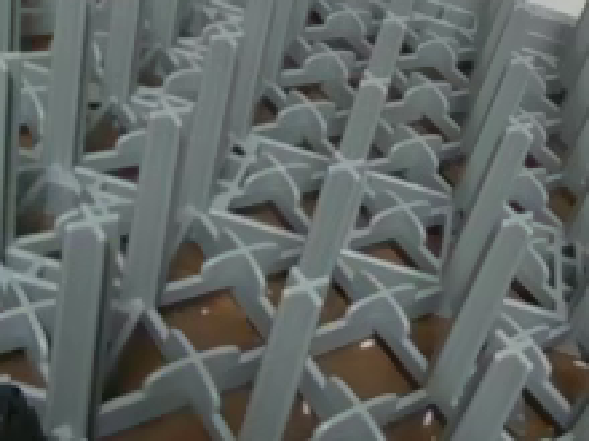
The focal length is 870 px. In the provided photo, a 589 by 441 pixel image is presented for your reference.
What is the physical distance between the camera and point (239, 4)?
48.6 cm

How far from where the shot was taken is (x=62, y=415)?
257 millimetres

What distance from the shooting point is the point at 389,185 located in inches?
15.04

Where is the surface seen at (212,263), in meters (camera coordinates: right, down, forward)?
(-0.027, 0.014, 0.316)

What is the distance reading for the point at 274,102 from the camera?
42.4 centimetres

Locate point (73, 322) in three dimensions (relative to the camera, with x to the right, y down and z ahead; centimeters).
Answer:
(-5.4, 2.5, 23.4)

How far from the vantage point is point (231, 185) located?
14.16 inches

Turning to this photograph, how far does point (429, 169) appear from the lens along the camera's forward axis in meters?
0.394

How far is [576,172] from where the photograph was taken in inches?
16.23

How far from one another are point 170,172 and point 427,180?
0.159 metres

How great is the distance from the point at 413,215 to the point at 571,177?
10.7cm

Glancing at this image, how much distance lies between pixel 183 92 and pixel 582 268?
0.637ft

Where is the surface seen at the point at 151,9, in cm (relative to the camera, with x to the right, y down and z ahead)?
(-6.7, -10.1, 42.0)

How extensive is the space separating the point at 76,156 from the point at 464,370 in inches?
6.56

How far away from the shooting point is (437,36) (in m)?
0.514

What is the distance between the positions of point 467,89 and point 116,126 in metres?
0.187

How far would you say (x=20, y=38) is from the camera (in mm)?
424
